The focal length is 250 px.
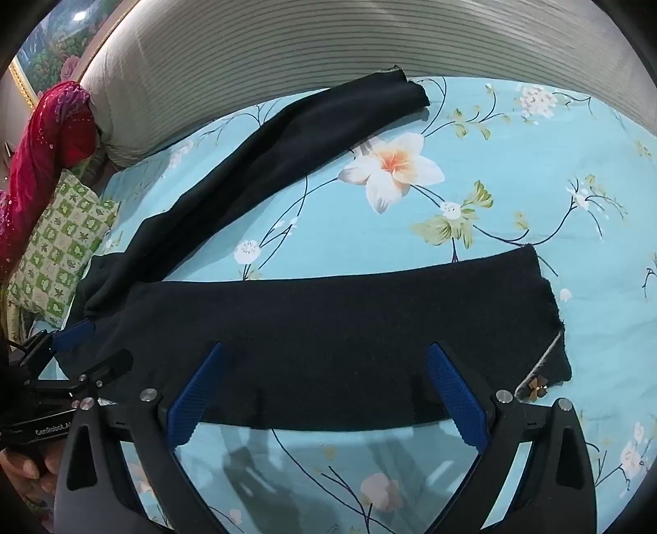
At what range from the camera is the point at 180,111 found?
0.348 meters

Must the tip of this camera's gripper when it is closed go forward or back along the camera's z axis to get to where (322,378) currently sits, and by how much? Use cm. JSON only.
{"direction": "forward", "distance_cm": 4.2}

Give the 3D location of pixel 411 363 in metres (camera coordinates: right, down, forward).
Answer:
(0.059, 0.065, 0.161)

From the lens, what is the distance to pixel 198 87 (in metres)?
0.308

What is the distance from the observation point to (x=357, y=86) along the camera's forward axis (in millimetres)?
281

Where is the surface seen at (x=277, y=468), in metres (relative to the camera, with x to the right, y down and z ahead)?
(-0.036, 0.145, 0.141)

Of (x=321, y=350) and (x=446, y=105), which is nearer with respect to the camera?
(x=321, y=350)

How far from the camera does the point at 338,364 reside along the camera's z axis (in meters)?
0.174

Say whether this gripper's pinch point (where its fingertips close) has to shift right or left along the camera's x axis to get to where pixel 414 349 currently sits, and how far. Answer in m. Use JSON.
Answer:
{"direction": "right", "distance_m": 0.061}

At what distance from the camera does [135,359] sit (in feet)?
0.679

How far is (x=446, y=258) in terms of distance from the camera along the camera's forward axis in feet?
0.687

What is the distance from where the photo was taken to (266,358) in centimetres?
18.7

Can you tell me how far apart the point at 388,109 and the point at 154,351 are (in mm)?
391

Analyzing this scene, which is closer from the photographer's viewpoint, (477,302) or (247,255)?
(477,302)

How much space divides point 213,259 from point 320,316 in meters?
0.154

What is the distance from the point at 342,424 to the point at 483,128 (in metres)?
0.347

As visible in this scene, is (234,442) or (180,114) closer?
(234,442)

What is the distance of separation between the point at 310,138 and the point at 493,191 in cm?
23.0

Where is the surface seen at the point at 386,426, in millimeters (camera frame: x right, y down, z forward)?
(42, 108, 147)

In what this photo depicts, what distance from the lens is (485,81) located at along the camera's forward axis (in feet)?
0.803

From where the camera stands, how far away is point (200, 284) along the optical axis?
0.237 metres

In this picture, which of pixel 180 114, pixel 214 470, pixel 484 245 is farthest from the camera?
pixel 180 114

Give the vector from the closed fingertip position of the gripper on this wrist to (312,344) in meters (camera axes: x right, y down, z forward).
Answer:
(-0.012, 0.020, 0.056)

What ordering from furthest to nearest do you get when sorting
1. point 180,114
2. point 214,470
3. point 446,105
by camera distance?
point 180,114 → point 446,105 → point 214,470

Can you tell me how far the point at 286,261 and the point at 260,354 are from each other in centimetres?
9.8

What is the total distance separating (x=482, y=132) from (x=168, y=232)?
393mm

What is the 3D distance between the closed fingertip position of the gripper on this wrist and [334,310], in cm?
6.6
